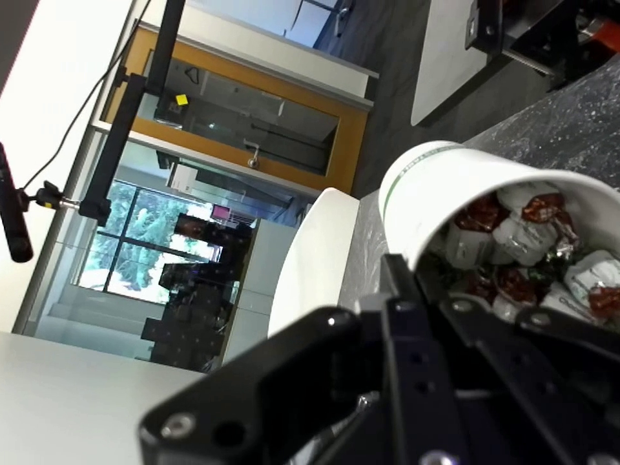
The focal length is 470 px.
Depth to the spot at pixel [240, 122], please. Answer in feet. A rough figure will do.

approx. 13 ft

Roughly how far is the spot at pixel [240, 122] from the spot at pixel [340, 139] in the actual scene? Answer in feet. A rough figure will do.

approx. 3 ft

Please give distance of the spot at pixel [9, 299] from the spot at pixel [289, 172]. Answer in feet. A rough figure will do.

approx. 7 ft

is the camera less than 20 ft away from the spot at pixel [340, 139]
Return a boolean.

true

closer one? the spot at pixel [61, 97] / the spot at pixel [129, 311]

the spot at pixel [61, 97]

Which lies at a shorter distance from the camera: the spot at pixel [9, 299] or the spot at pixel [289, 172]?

the spot at pixel [9, 299]

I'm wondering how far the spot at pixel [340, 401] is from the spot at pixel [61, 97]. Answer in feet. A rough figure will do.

approx. 12 ft

